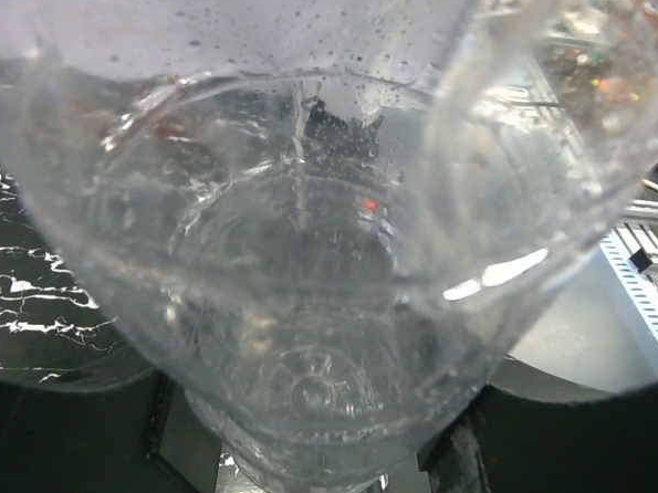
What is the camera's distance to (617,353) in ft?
1.802

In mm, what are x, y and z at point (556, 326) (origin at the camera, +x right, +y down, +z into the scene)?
(292, 103, 550)

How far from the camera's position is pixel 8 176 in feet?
1.733

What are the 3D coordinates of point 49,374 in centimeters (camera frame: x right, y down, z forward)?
(-25.7, 11.7, 39.0)

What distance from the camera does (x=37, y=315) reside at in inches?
16.69

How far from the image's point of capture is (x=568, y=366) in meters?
0.522

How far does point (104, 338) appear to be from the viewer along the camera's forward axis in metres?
0.423

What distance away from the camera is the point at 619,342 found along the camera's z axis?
56.1 cm

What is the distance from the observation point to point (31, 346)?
15.88 inches

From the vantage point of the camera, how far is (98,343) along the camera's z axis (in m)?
0.418

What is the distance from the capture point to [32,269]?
1.492 ft

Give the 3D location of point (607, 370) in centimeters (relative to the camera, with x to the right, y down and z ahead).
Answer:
(34.6, 15.4, 53.0)
